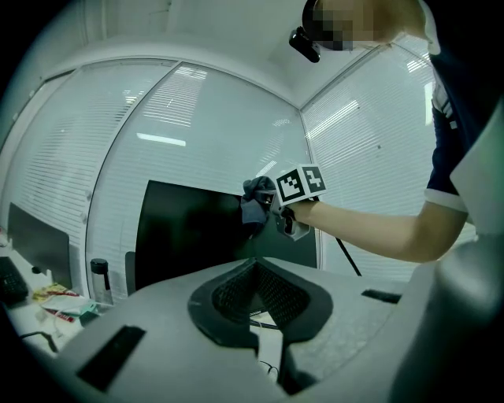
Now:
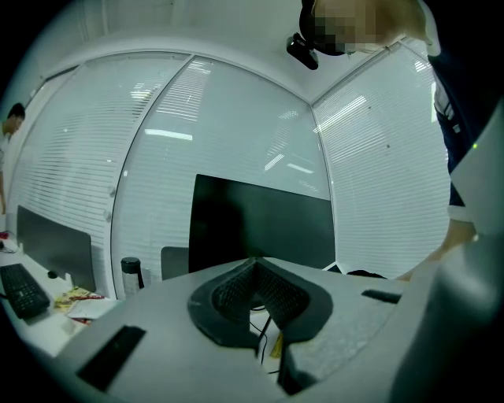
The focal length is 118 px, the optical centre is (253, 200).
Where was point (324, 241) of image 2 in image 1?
[301, 253]
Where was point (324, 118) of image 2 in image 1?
[312, 122]
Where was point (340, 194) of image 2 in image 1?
[328, 201]
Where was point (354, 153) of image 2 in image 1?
[343, 156]
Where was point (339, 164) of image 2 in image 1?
[328, 168]
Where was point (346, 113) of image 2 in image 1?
[334, 116]
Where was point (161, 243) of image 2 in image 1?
[129, 248]
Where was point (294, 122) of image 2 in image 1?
[279, 126]
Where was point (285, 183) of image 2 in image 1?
hidden
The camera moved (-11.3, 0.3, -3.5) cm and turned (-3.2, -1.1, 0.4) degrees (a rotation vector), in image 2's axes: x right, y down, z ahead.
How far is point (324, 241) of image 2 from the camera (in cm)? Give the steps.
In image 1: (301, 253)
Lens distortion: too large to triangulate
Estimated depth ≈ 46.8 cm
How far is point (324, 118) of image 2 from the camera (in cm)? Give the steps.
In image 1: (312, 122)
Lens distortion: too large to triangulate
Estimated depth ≈ 93.8 cm
